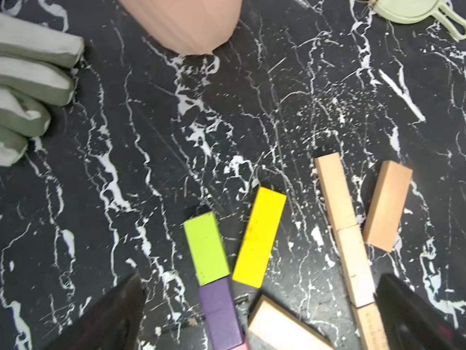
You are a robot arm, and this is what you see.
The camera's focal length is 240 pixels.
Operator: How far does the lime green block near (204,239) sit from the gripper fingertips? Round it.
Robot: The gap from the gripper tips to the lime green block near (204,239) is around 6 inches.
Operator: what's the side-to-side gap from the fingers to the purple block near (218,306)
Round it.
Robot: Relative to the jaws, the side-to-side position of the purple block near (218,306) is 2 inches to the left.
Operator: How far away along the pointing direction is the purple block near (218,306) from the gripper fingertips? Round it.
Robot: In the pointing direction, the distance still to close between the jaws and the purple block near (218,306) is 3 inches.
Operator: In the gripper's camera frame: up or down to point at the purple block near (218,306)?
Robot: To face the purple block near (218,306) head-on, the arm should shift in its camera frame down.
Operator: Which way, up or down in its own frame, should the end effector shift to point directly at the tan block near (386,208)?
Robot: To aim directly at the tan block near (386,208), the end effector must shift, in its own frame, down.
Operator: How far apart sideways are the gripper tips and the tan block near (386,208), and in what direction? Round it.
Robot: The left/right displacement of the tan block near (386,208) relative to the tool tip is 5 inches to the right.
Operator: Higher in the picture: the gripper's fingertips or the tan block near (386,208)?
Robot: In the picture, the tan block near (386,208) appears higher than the gripper's fingertips.
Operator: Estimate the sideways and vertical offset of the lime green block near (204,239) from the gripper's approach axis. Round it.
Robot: To center the lime green block near (204,239) on the tool axis, the gripper moves 2 inches to the left and 4 inches down.
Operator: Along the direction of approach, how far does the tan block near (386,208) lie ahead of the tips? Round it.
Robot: Ignoring sideways offset, the tan block near (386,208) is ahead of the fingertips along the gripper's pointing direction by 6 inches.
